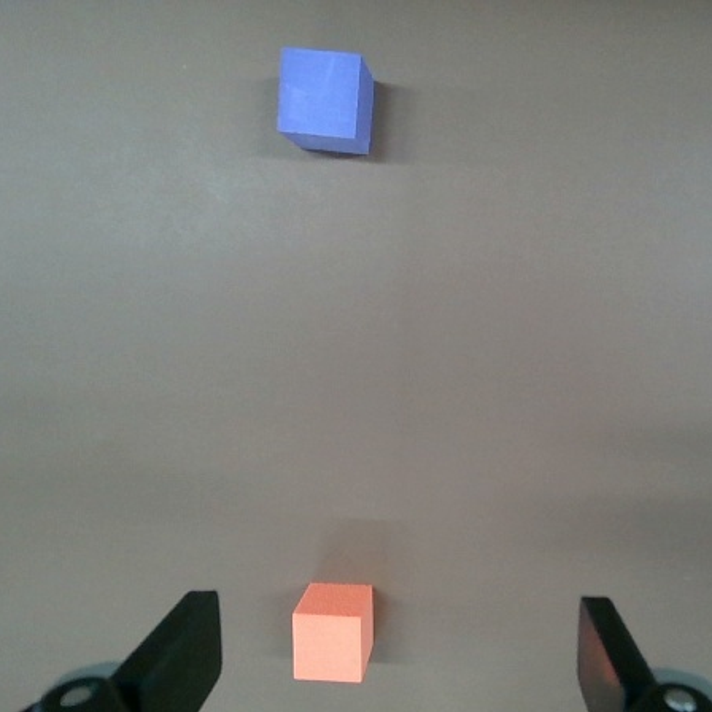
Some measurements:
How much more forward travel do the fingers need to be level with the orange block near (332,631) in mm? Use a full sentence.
The approach depth from the fingertips to the orange block near (332,631) is about 348 mm.
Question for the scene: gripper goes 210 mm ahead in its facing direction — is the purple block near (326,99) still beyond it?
yes
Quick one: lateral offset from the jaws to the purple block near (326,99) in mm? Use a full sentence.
I need to move sideways to line up with the purple block near (326,99), and the move is 74 mm to the left.
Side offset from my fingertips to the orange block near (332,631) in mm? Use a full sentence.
Lining my fingers up with the orange block near (332,631) takes a sideways move of 84 mm to the left.
